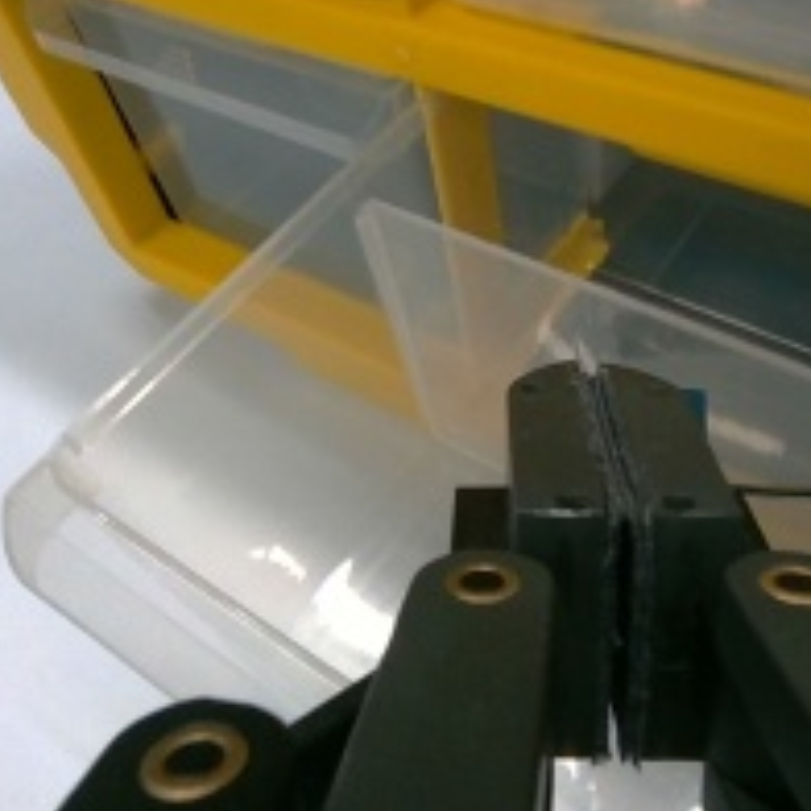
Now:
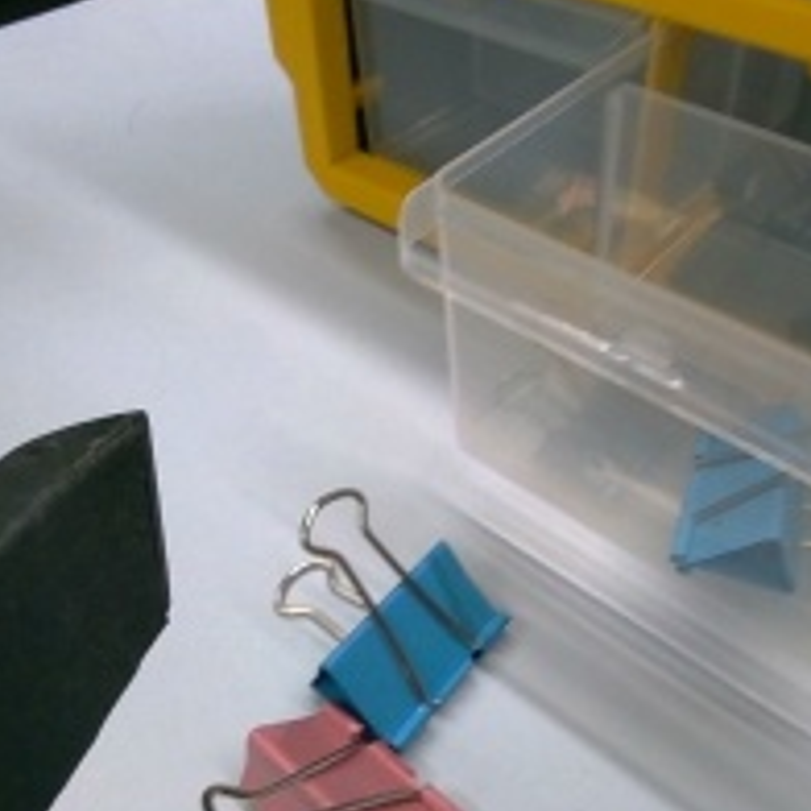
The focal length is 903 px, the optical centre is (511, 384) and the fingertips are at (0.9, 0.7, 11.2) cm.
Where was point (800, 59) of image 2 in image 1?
[615, 130]
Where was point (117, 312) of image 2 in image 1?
out of view
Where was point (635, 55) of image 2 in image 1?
[401, 135]
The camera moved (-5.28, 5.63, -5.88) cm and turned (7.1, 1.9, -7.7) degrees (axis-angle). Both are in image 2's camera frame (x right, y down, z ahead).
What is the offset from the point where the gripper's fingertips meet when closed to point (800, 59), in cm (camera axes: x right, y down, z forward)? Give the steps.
In image 1: (615, 130)
Lens distortion: small
With the camera's turn undone = (615, 130) rotated by (-7.1, -1.9, 7.7) degrees = (607, 261)
Shift in y = 261 − 59 = 202 px
Pixels from centre = 261 − 384 = -123 px
Depth = (focal length × move down − pixels from centre × move ahead) ÷ shift = (903 × 5.63 − (-123) × (-5.88)) ÷ 202 = (5083.89 − 723.24) ÷ 202 = 4360.65 ÷ 202 = 21.6 cm
Right of the camera = (x − centre x) × depth ÷ focal length = (800 − 511) × 21.6 ÷ 903 = 6.9 cm
Down from the camera = (y − centre y) × depth ÷ focal length = (59 − 384) × 21.6 ÷ 903 = -7.8 cm
Offset = (right, down, depth) − fingertips = (6.9, -7.8, 21.6) − (0.9, 0.7, 11.2) = (6.0, -8.5, 10.4) cm
Would the fingertips close on that exact spot? no
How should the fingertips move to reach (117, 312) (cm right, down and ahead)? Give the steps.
In image 1: out of view, so can't triangulate
Depth ≈ 30.7 cm
Right of the camera = (x − centre x) × depth ÷ focal length = (117 − 511) × 30.7 ÷ 903 = -13.4 cm
Down from the camera = (y − centre y) × depth ÷ focal length = (312 − 384) × 30.7 ÷ 903 = -2.4 cm
Offset = (right, down, depth) − fingertips = (-13.4, -2.4, 30.7) − (0.9, 0.7, 11.2) = (-14.3, -3.1, 19.5) cm
Would the fingertips close on that exact spot? no
